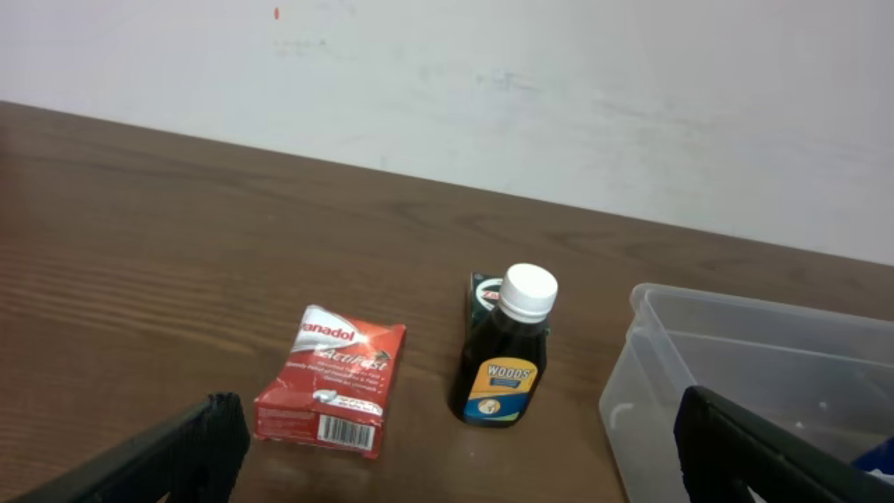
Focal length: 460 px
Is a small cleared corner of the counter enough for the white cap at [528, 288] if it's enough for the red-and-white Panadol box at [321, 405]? Yes
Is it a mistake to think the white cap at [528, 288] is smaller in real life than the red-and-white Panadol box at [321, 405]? No
